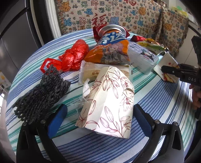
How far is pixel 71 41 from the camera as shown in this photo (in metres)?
0.251

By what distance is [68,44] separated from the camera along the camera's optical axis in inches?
9.22

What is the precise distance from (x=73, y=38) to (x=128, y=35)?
217 mm

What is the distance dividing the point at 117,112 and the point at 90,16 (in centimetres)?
60.0

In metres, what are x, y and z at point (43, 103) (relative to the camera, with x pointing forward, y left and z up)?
(0.083, 0.078, -0.028)

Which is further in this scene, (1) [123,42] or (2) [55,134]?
(1) [123,42]

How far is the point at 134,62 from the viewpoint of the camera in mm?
156

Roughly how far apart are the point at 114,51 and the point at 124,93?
2.36 inches

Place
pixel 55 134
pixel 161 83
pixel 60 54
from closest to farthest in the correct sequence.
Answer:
1. pixel 55 134
2. pixel 161 83
3. pixel 60 54

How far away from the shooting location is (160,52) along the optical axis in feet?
0.503

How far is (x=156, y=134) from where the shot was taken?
0.142 feet

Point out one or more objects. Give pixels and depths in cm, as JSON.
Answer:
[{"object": "floral paper box", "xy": [110, 97], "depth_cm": 7.5}, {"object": "round striped desk", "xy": [156, 100], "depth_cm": 11.4}]

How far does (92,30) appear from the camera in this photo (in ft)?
1.073

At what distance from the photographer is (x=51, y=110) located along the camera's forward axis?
0.340ft

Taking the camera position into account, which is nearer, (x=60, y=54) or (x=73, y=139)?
(x=73, y=139)

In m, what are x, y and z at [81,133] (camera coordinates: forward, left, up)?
(0.087, 0.025, -0.070)

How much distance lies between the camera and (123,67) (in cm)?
11.9

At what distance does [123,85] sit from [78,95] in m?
0.073
